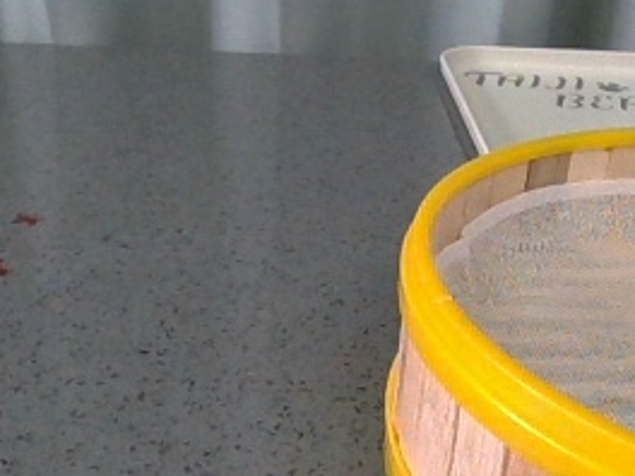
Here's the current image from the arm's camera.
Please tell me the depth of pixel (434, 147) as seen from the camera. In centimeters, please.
~52.5 centimeters
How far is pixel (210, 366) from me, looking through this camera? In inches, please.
~12.4 inches
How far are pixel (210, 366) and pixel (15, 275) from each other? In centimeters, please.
~10.2 centimeters
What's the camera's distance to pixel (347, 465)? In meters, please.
~0.270 meters
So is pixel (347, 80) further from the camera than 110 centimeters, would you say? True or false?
False
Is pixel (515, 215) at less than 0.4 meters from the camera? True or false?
True
